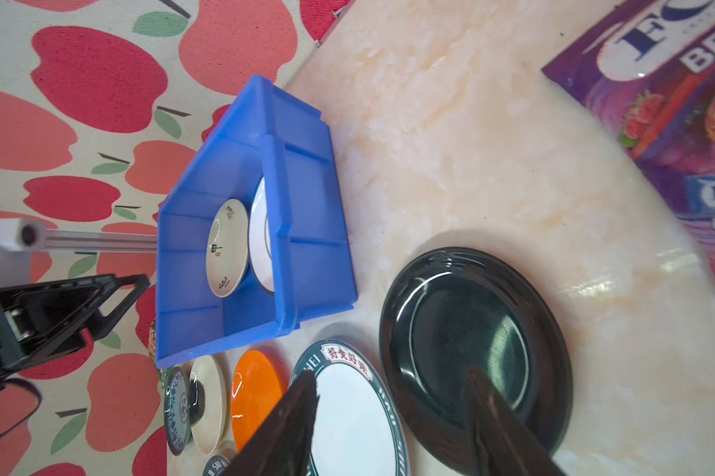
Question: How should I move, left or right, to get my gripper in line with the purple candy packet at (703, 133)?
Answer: right

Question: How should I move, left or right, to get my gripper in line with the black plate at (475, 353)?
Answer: right

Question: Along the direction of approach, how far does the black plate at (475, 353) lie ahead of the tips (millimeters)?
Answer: 92

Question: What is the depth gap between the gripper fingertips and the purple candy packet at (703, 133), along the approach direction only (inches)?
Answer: 2.9

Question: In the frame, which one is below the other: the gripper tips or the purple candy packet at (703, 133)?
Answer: the gripper tips

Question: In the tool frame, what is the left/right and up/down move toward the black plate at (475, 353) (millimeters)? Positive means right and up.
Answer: [69, -96]

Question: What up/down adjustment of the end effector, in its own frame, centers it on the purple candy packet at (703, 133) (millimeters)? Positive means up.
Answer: 62

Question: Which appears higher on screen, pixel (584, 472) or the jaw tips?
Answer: the jaw tips

